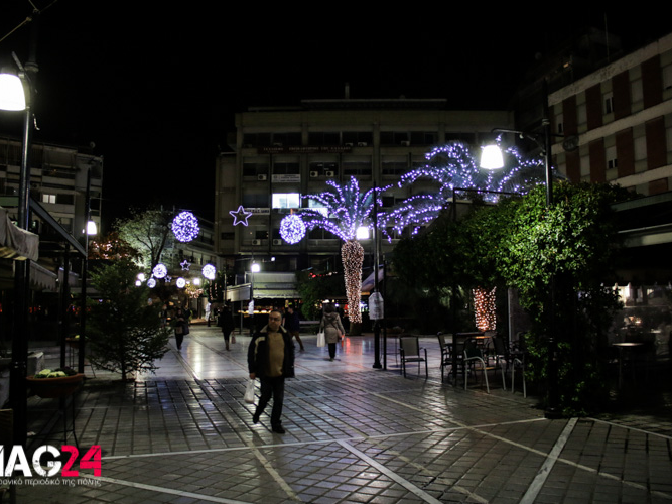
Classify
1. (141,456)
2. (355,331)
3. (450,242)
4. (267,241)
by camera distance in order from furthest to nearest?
(267,241) > (355,331) > (450,242) > (141,456)

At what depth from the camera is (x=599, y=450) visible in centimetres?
620

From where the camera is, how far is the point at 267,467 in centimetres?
567

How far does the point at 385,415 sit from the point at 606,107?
29.5m

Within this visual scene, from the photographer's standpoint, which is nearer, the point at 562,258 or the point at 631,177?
the point at 562,258

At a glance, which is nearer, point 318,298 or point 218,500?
point 218,500

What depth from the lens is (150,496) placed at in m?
4.76

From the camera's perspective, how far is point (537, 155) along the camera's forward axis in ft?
128

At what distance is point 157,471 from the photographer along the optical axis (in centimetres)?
549

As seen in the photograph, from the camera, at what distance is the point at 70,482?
16.9 feet

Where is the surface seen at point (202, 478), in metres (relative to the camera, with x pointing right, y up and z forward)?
(-1.32, -2.23, 5.29)

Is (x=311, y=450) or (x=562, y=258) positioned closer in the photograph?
(x=311, y=450)

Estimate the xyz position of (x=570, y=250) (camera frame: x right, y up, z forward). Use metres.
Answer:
(3.46, 0.02, 7.93)

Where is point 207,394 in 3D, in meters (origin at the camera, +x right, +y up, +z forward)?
(-2.49, -2.75, 10.32)

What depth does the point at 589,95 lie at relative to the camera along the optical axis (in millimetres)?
32380

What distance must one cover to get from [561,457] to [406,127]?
153ft

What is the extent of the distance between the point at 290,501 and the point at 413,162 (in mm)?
46681

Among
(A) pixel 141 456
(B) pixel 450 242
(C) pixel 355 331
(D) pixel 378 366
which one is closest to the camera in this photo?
(A) pixel 141 456

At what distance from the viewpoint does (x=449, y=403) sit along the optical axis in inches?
364

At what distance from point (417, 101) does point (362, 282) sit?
26.8m

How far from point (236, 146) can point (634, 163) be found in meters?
34.2

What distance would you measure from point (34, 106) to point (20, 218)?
1.64 m

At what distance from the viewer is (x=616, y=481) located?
16.7 ft
